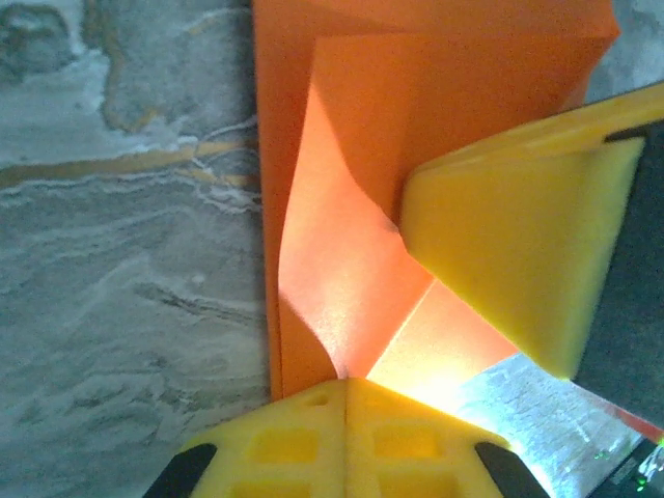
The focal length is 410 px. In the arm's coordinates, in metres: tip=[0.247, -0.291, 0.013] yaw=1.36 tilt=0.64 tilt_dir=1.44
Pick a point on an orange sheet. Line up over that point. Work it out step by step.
Orange sheet: at (375, 87)
Spot straight below the gripper: (339, 399)
Offset right in the picture ~ 0.006 m
Offset up in the picture ~ 0.067 m
Picture right, in the arm's axes = (cos(yaw), sin(yaw)) = (cos(1.36), sin(1.36)) = (0.209, 0.978)
Picture up, in the arm's axes = (-sin(yaw), cos(yaw)) = (-0.978, 0.209)
Move = offset right * picture right + offset up * picture up = 0.006 * (0.209, 0.978) + 0.067 * (-0.978, 0.209) = (-0.064, 0.020) m
New position = tip + move = (0.247, -0.291) + (-0.064, 0.020) = (0.183, -0.271) m
Length of the move = sqrt((-0.064)**2 + 0.020**2) = 0.067 m
Already lined up (within 0.02 m)? 0.067 >= 0.02, so no
